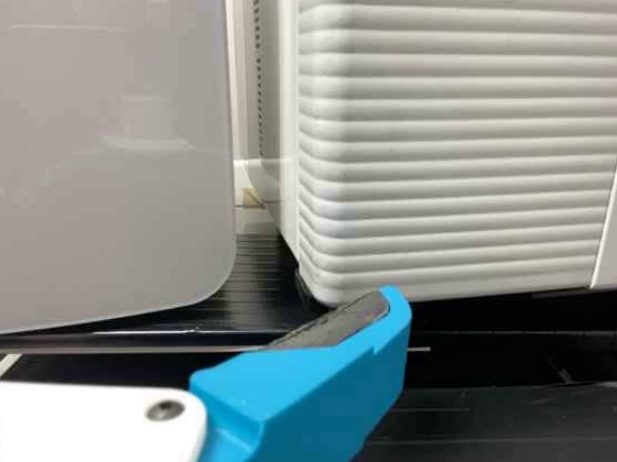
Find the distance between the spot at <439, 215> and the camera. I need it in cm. 20.1 centimeters from the camera.
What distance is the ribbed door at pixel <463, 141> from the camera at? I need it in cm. 19.1 centimeters or so.
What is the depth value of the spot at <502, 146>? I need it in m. Approximately 0.192 meters.
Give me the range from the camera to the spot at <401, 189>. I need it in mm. It's 196 millimeters away.
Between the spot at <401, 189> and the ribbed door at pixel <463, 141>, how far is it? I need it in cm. I'd say 3.0 centimeters.
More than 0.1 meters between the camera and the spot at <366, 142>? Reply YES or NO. YES.
